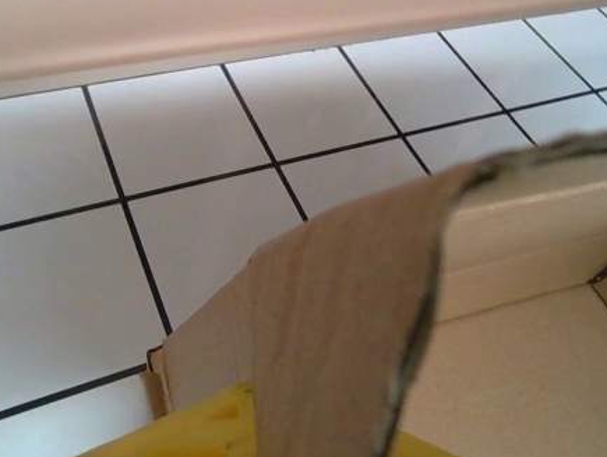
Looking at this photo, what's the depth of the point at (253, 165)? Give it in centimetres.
35.3 centimetres
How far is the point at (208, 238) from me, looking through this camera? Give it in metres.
0.315 metres
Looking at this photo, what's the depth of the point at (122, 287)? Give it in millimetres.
286 millimetres
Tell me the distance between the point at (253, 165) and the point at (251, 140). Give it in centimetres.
2.1 centimetres
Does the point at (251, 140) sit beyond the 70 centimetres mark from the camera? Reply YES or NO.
NO
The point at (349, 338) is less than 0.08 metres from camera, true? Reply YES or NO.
YES
